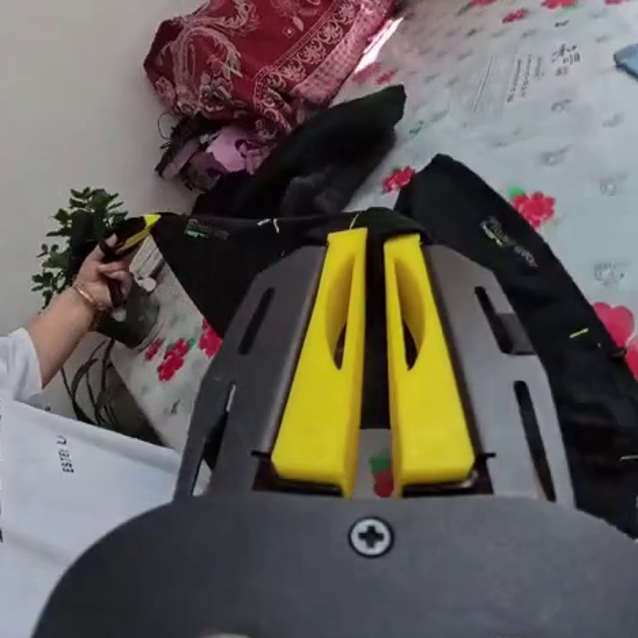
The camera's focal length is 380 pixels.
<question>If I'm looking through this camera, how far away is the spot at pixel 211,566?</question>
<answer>51 millimetres</answer>
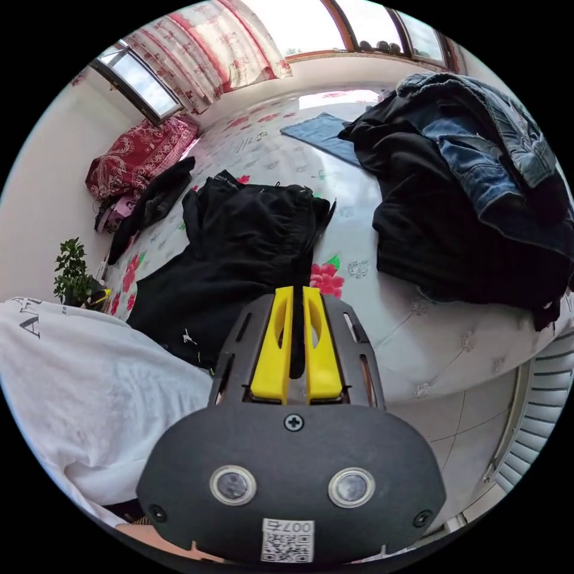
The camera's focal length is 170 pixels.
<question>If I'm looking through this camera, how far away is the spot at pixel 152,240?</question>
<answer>706 millimetres</answer>
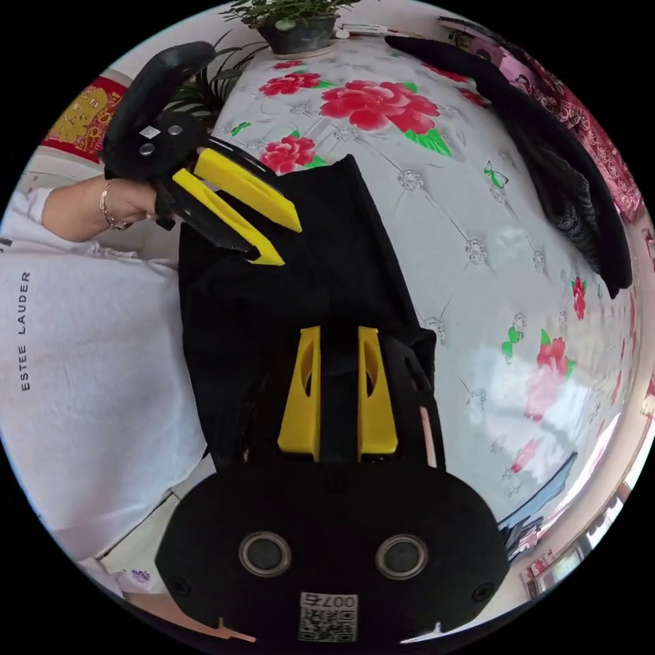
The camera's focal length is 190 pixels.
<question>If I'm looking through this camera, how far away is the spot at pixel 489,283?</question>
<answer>200 millimetres</answer>
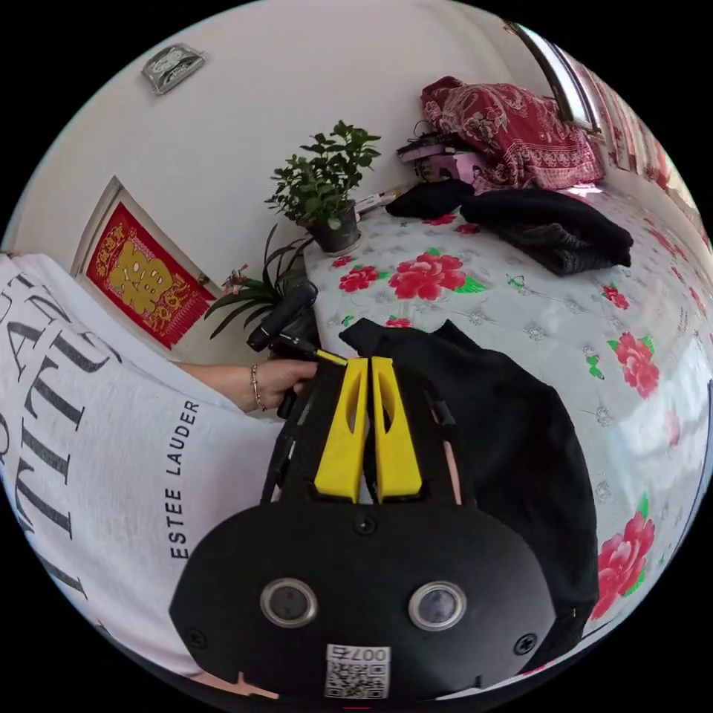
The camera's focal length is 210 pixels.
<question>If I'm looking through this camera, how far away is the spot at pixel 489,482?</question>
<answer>256 millimetres</answer>
